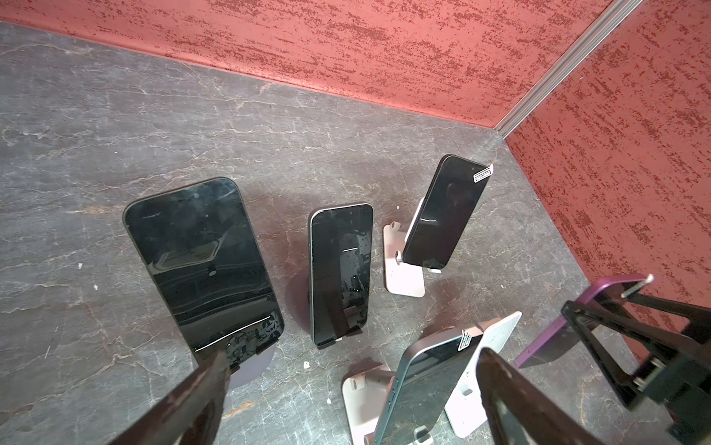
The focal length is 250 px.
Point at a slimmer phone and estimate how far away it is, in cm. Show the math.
Location: (340, 269)
Endpoints: (340, 205), (342, 338)
Size in pixels = √((342 - 340)² + (338 - 205)²) = 133 px
Actual size ≈ 14.6 cm
Depth = focal length · actual size / size in pixels = 250 · 14.6 / 133 = 27.4 cm
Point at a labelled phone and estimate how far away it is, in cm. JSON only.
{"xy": [442, 211], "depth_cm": 32.4}
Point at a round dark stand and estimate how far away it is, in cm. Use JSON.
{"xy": [258, 369], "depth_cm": 27.2}
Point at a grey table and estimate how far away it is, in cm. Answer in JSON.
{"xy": [116, 135], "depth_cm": 34.5}
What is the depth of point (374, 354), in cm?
32.2
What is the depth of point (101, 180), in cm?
30.9
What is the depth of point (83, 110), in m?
0.35
